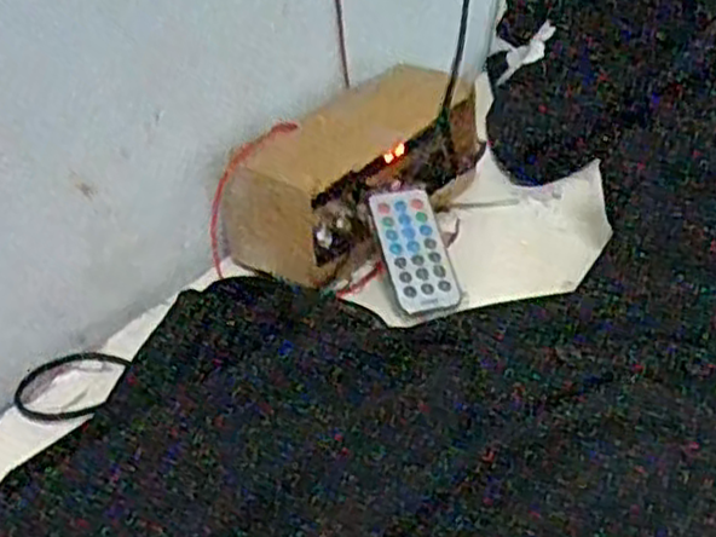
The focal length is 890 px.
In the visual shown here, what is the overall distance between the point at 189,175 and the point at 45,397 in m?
0.162

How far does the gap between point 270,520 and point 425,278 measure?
210mm

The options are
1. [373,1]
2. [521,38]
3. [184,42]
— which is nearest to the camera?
[184,42]

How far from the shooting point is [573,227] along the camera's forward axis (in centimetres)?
59.9

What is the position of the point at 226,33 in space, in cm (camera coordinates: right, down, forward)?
(-8.1, -14.6, 55.8)

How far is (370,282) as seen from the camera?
1.828 feet

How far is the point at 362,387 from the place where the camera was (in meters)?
0.399

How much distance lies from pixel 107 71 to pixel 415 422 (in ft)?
0.842

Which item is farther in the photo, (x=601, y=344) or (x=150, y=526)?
(x=601, y=344)

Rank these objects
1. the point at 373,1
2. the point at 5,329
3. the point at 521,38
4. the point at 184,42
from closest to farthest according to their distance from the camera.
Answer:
the point at 5,329 → the point at 184,42 → the point at 373,1 → the point at 521,38

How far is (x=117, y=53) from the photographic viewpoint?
0.490m

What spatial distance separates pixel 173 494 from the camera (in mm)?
362

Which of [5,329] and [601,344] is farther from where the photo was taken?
[5,329]

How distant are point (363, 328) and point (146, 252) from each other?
0.182 m

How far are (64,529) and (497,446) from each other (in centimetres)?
17.6

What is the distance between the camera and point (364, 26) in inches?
25.87

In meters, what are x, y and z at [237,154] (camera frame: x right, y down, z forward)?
(-0.073, -0.069, 0.542)

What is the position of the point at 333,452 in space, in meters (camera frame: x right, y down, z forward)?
(-0.010, 0.078, 0.380)

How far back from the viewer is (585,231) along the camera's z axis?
1.955 ft

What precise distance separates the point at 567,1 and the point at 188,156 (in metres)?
0.376

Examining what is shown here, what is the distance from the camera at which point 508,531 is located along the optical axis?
356mm

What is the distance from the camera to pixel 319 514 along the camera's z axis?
36.4cm
